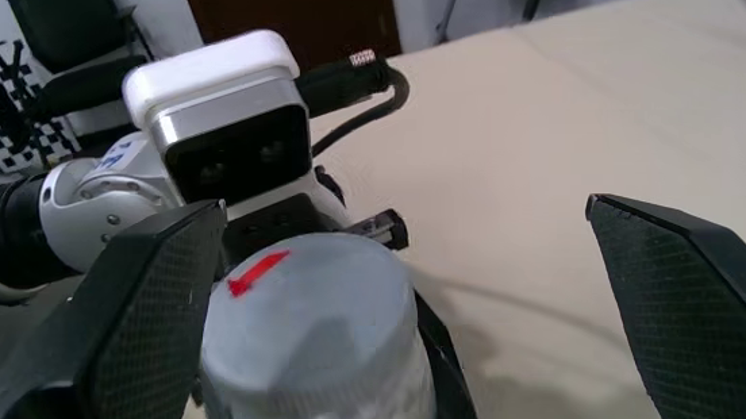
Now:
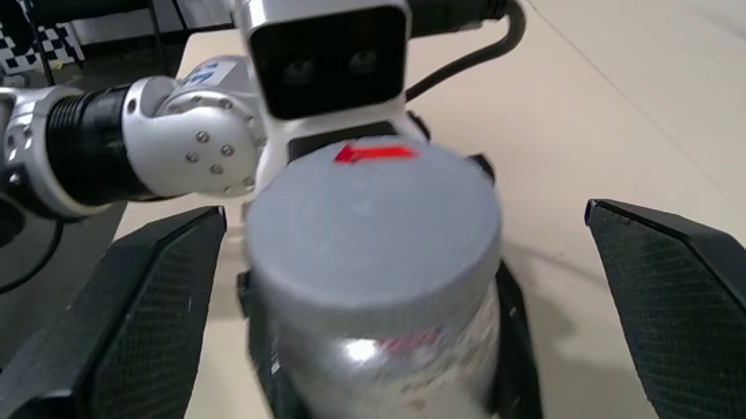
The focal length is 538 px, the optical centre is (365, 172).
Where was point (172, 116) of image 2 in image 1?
[83, 202]
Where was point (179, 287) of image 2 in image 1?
on the gripper
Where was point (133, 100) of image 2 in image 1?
[48, 189]
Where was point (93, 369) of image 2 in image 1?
on the gripper
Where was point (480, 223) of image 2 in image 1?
moved
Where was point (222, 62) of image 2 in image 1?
[135, 141]
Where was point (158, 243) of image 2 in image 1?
on the gripper
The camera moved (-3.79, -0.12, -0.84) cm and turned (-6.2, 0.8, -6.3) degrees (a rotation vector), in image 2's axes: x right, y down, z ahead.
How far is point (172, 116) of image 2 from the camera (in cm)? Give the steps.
In image 1: (83, 202)
Lens distortion: small
Corrected for the turn = (83, 202) rotated by (6.2, -0.8, 6.3) degrees = (74, 112)
Parallax in x = 74 - 172 = -98 px
Pixels from centre = 74 - 365 = -291 px
Depth = (focal length · move right - pixels from centre · move ahead) / parallax = (538 · (-3.79) - (-291) · (-0.84)) / (-98) = (-2039.02 - 244.44) / (-98) = -2283.46 / (-98) = 23.3 cm
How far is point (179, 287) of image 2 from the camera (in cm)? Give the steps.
In image 1: it moves with the camera, so can't triangulate
Estimated depth ≈ 7.9 cm
